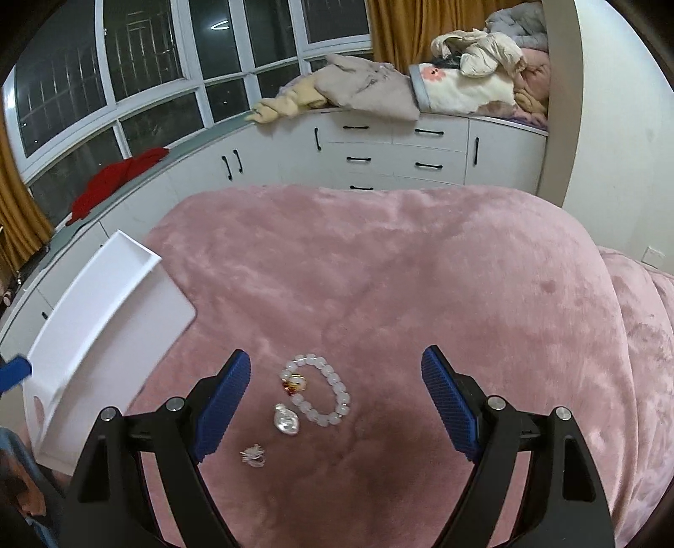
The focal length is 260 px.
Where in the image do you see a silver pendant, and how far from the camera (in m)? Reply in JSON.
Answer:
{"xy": [287, 418], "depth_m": 0.189}

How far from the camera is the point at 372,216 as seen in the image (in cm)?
31.8

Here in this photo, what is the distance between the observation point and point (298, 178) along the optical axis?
4.723ft

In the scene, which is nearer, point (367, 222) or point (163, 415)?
point (163, 415)

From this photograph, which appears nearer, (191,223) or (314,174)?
(191,223)

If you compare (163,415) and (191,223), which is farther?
(191,223)

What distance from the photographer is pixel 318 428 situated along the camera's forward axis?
18.0 cm

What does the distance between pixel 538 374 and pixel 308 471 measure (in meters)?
0.179

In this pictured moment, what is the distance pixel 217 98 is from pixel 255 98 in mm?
364

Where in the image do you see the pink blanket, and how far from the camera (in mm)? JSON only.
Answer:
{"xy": [421, 274], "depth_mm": 236}

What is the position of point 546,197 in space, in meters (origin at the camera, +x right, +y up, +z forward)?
(0.869, 0.341, 0.771)

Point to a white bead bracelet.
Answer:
(324, 390)

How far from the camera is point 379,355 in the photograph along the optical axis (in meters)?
0.205

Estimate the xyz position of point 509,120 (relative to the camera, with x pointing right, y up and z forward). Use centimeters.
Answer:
(70.5, 65.1, 73.5)

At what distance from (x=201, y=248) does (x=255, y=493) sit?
0.320m

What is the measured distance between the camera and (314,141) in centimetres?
121.8

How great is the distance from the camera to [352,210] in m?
0.331

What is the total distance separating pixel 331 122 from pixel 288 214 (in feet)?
3.329

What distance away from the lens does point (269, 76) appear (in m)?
1.557

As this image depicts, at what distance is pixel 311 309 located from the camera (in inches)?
10.00
